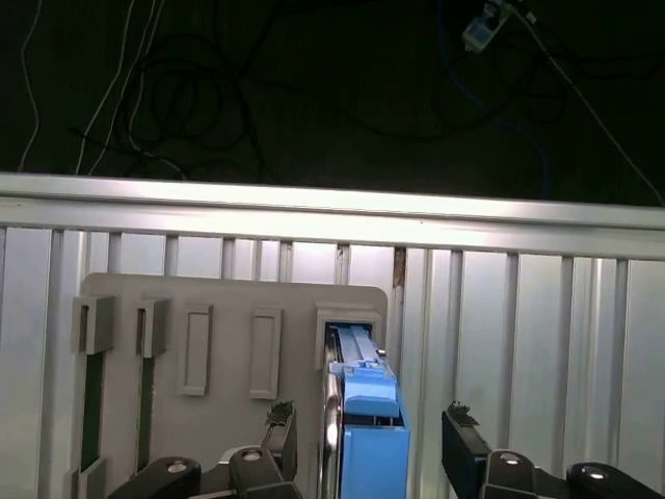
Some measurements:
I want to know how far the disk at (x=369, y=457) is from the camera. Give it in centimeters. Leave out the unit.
12.7
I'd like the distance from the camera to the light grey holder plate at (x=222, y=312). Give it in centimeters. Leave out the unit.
27.6
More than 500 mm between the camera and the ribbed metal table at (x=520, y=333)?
no
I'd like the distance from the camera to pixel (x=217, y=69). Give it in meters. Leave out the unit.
1.122
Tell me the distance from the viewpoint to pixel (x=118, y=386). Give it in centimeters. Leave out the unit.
27.4
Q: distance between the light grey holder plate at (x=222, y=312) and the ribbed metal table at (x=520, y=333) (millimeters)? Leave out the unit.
207
